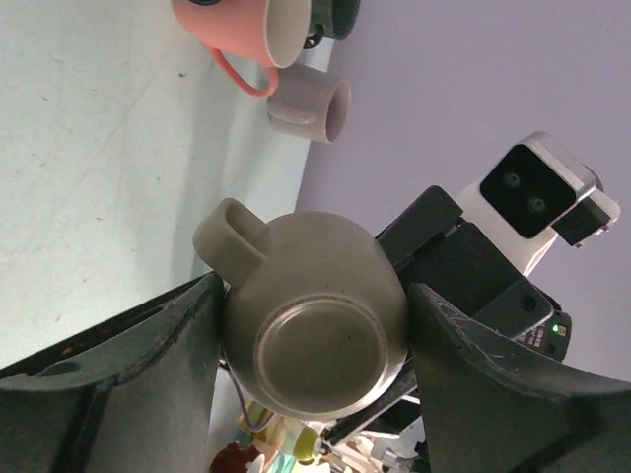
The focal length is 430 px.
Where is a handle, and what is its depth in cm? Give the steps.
Pixel: (231, 227)
Edges: (206, 217), (259, 264)
Size in the image = sqrt((259 - 206)^2 + (264 - 217)^2) = 71 px
Real size: about 2.2 cm
Distance = focal length * real size / size in the image = 430 * 2.2 / 71 = 13.3 cm
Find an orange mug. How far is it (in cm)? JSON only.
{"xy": [247, 29], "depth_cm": 34.3}
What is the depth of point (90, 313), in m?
0.408
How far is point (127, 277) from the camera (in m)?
0.442
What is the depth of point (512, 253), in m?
0.227
